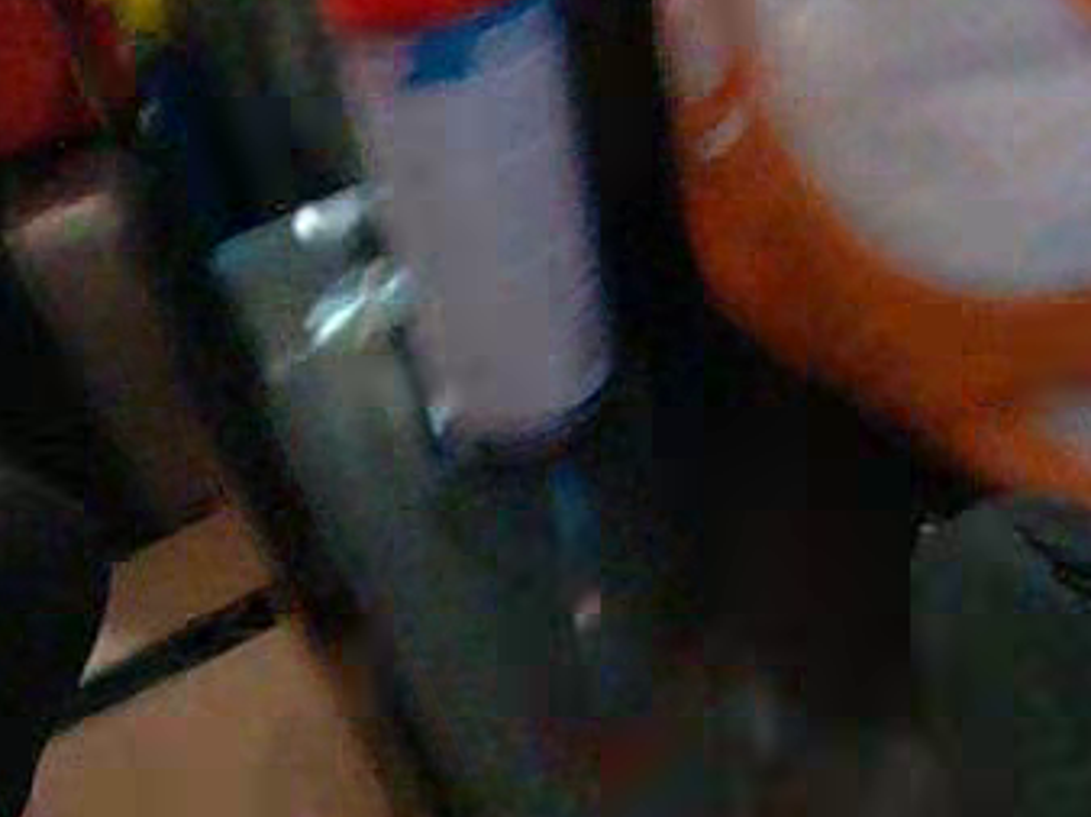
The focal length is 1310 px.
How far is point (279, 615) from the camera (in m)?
0.85
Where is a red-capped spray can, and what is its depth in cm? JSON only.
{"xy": [459, 137], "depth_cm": 38.7}
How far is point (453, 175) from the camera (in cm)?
39.7
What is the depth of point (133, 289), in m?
0.90
